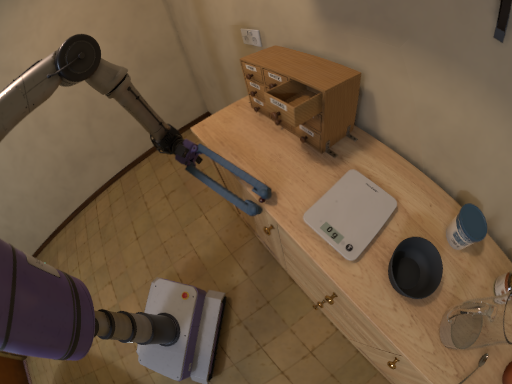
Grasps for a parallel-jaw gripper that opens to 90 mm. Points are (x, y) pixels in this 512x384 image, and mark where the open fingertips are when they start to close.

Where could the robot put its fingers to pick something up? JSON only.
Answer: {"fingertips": [[479, 349], [483, 370]]}

